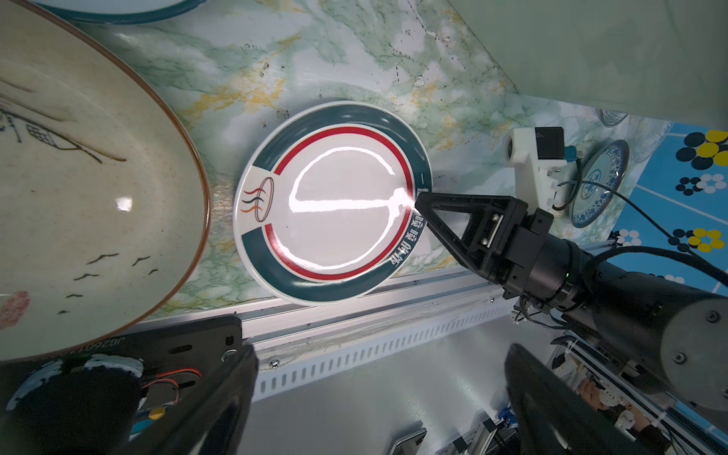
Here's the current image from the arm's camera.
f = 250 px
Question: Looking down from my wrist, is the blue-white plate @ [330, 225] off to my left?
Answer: yes

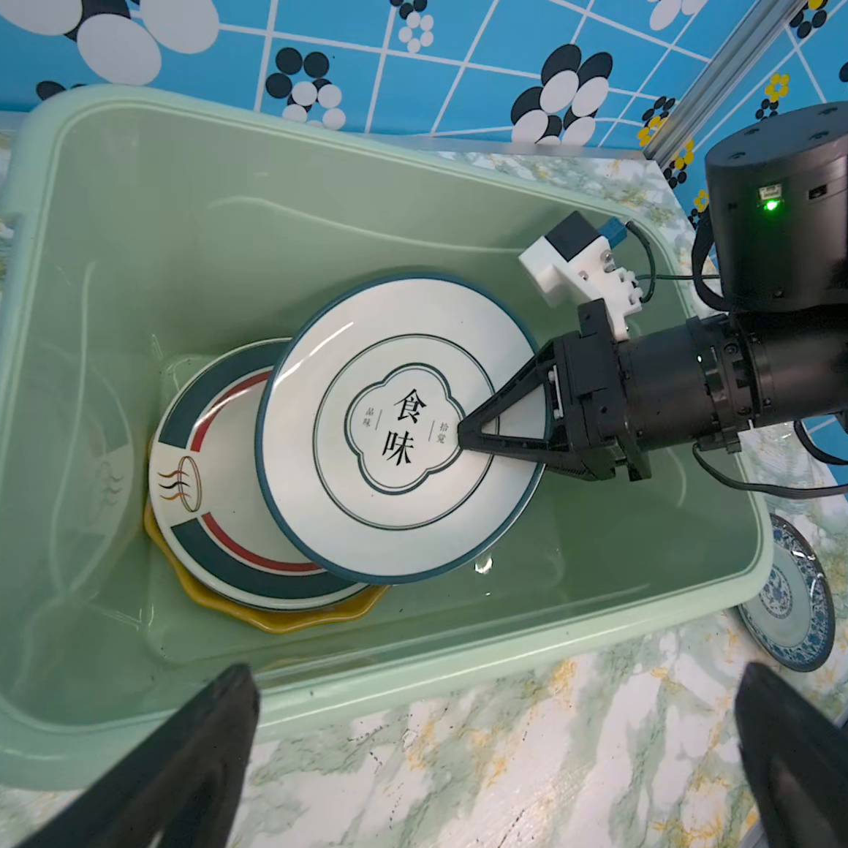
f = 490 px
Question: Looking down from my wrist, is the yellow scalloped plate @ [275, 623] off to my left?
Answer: yes

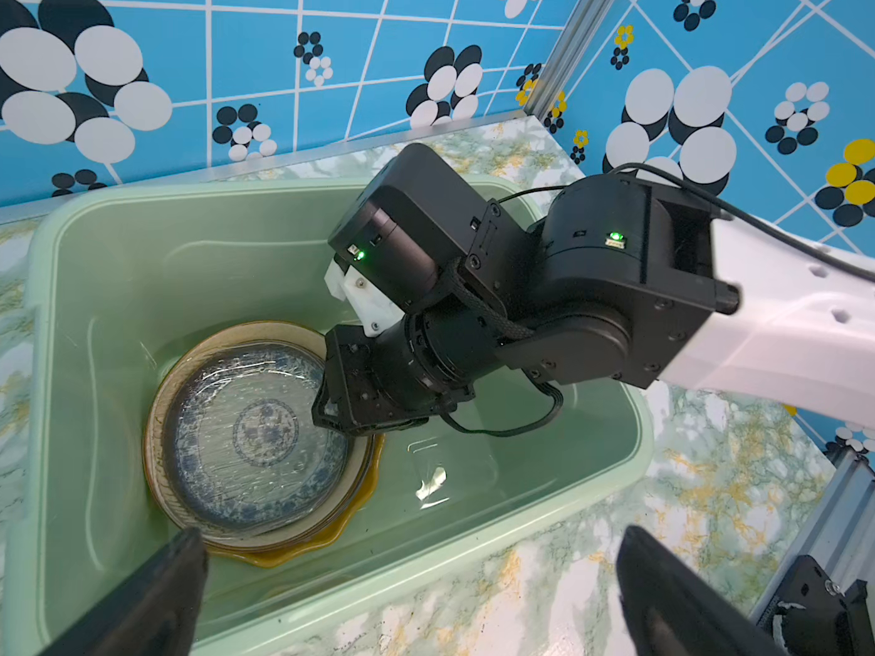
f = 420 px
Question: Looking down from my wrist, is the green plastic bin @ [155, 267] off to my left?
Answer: yes

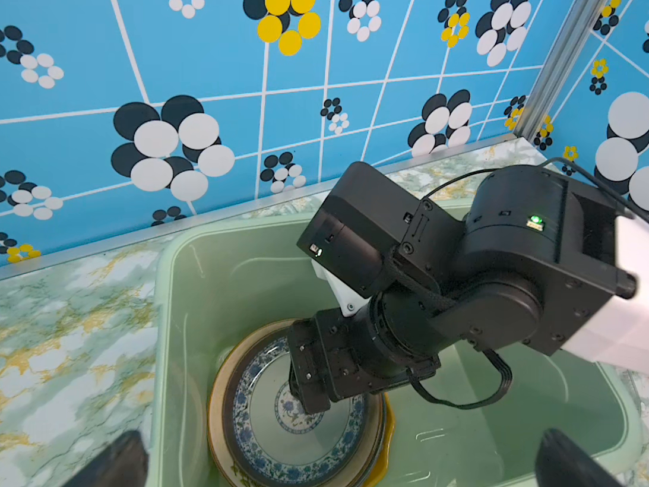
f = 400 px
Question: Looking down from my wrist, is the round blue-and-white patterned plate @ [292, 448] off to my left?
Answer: yes

